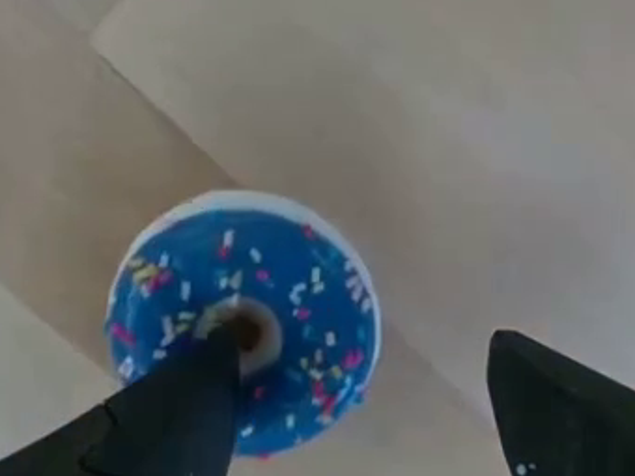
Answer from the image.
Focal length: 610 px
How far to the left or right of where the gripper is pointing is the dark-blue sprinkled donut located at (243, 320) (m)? 0.022 to the left
